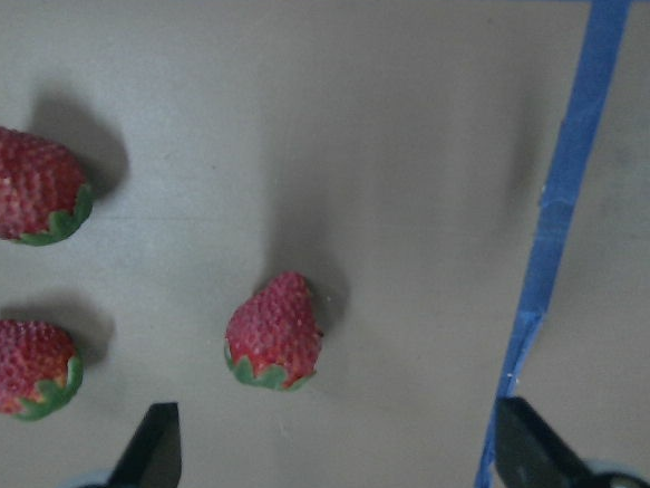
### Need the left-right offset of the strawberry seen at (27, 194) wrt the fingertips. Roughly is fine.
Left 3 in

